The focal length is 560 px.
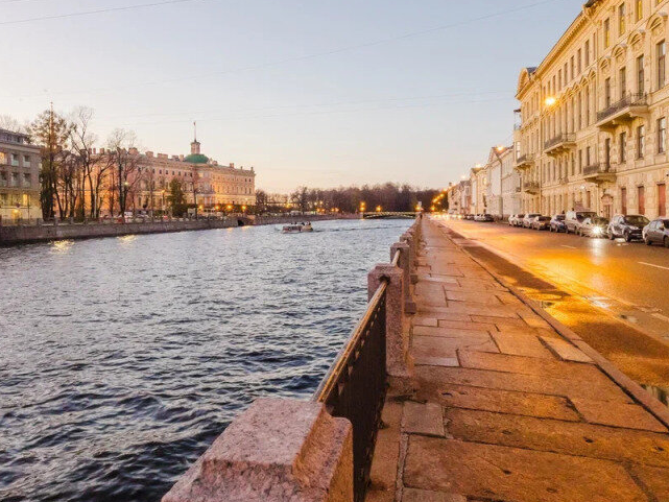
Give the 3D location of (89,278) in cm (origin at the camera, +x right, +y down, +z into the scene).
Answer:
(-1114, 124, 2480)

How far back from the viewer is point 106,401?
28.6ft

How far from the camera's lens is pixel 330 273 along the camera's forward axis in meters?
27.1

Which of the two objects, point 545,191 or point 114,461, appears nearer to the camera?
point 114,461

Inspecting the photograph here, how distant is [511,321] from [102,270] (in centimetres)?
2362

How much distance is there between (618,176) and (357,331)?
45.9m

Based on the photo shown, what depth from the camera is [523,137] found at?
264ft

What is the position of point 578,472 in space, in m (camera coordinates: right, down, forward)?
(1.72, 1.57, 4.11)

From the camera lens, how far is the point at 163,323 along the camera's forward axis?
49.0ft

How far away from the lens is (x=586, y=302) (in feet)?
39.4

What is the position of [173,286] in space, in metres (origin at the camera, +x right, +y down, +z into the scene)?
(-6.54, 1.44, 22.40)

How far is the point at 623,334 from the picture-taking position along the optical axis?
8.83m

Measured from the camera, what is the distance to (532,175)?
243ft

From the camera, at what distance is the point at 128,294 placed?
20.0m

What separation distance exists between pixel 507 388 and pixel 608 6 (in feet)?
161

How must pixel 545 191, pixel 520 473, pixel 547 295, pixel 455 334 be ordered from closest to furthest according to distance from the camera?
1. pixel 520 473
2. pixel 455 334
3. pixel 547 295
4. pixel 545 191

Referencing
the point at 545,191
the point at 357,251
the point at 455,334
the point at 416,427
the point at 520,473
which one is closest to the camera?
the point at 520,473

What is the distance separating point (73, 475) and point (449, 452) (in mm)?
4477

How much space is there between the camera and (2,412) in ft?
26.7

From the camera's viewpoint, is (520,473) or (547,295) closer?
(520,473)

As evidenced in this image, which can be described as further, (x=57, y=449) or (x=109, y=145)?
(x=109, y=145)

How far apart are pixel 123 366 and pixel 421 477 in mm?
8166

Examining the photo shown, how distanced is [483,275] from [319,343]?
21.8 feet
